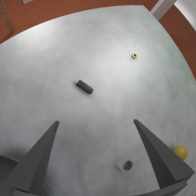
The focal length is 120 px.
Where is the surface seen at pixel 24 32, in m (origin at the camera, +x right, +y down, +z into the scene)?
(-0.167, -0.151, 0.202)

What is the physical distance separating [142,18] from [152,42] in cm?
10.4

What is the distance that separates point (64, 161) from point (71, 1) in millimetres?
2059

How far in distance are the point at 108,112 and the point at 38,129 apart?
0.429ft

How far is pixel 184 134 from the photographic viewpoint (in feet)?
0.866

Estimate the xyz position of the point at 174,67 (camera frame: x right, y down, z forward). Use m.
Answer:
(0.234, -0.092, 0.297)

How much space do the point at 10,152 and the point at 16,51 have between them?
204 mm

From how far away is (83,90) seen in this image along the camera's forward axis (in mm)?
213

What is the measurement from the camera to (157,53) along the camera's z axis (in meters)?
0.287

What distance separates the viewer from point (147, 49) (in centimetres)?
27.8

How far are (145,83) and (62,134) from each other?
20.4cm

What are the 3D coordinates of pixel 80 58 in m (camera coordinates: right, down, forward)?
(-0.035, -0.080, 0.223)

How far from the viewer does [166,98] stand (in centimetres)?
26.3

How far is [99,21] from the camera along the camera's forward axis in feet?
0.841

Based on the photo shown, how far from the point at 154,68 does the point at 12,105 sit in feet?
1.077

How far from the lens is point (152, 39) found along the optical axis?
0.965ft

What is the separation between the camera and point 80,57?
0.224 meters

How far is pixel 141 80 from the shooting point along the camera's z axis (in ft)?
0.825
